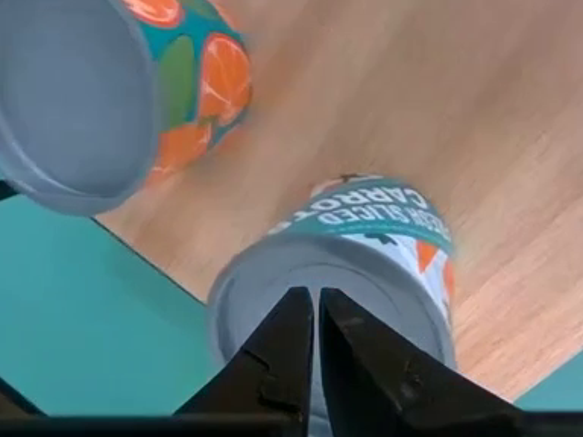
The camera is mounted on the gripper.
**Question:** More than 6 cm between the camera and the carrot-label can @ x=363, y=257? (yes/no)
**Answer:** Yes

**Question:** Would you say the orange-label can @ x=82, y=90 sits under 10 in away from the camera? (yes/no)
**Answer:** Yes

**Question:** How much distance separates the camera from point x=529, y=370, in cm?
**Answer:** 17.3 cm

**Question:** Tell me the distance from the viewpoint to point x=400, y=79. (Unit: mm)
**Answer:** 154 mm

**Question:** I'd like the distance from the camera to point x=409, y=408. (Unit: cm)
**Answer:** 6.0 cm

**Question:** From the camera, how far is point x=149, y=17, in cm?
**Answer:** 11.7 cm

